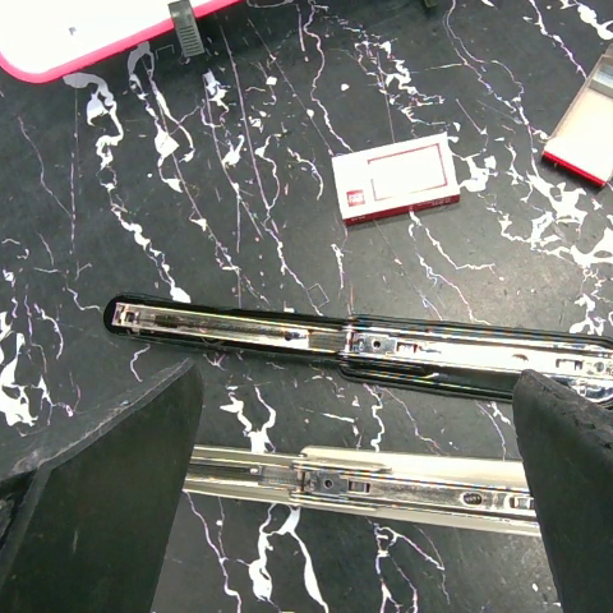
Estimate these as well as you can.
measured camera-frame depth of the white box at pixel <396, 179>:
31.7 cm.
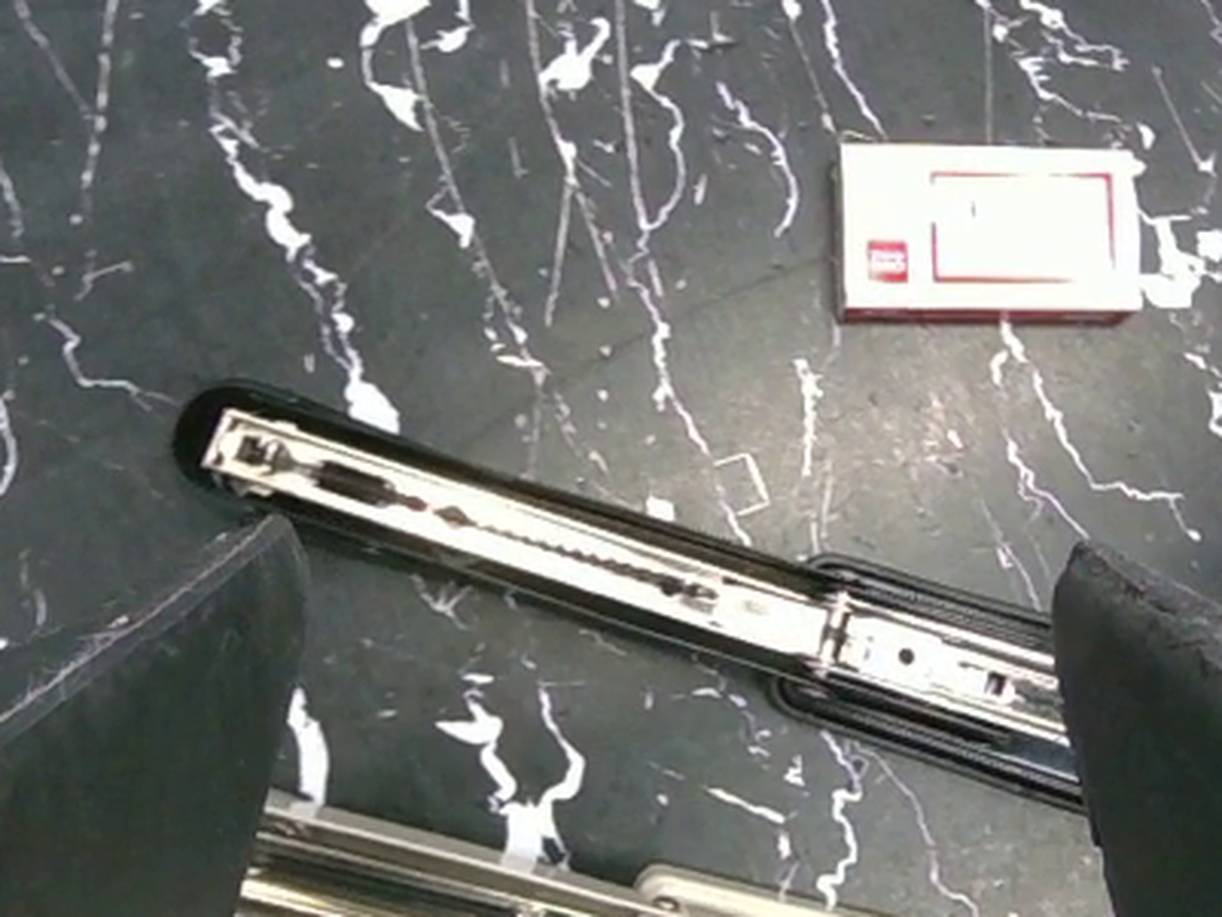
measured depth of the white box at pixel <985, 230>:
30.2 cm.
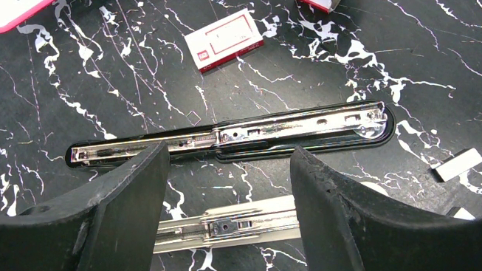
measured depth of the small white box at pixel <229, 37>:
30.8 cm.
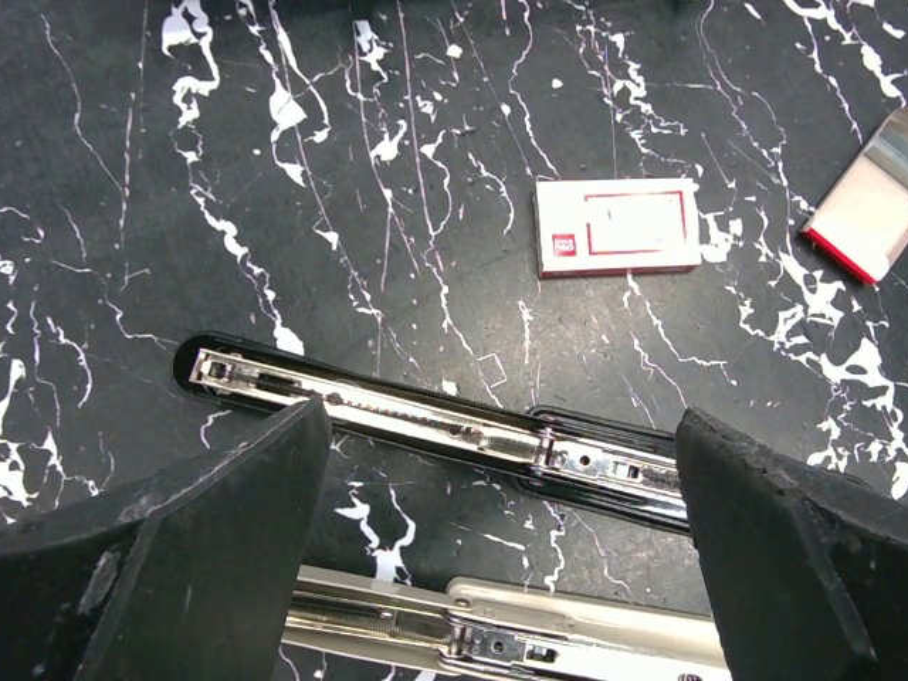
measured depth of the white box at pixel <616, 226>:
26.0 cm.
